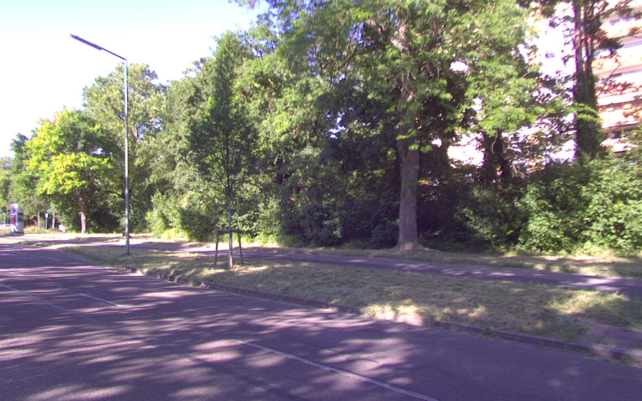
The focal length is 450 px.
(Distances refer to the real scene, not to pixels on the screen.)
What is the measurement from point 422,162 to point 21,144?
44.6 m

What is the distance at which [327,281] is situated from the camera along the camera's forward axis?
1078 centimetres

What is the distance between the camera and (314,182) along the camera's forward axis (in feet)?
78.5

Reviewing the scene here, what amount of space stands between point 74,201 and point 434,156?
46.0 m

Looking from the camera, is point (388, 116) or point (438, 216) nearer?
point (388, 116)

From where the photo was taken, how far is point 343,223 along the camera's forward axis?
814 inches

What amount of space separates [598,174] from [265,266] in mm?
12736

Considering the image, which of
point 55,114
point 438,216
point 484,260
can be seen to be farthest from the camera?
point 55,114

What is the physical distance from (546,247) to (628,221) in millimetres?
2676

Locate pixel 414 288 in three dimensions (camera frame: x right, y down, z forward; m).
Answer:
(1.96, 1.81, 9.63)

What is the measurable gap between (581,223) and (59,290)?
57.9 ft

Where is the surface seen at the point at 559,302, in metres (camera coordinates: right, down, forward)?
(4.10, 1.73, 8.16)

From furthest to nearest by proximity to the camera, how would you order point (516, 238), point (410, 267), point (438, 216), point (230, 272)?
point (438, 216), point (516, 238), point (410, 267), point (230, 272)

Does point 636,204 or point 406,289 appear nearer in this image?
point 406,289

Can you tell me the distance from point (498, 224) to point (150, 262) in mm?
13461

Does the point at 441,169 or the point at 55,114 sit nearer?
the point at 441,169

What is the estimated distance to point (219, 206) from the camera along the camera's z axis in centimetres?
2804

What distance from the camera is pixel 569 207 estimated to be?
17917 mm

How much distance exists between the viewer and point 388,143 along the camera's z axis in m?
17.5

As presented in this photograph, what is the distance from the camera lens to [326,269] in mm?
12911

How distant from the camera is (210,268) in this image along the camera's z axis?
13657mm

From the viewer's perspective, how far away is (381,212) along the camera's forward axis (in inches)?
778

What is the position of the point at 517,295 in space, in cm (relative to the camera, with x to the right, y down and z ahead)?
(369, 176, 883)
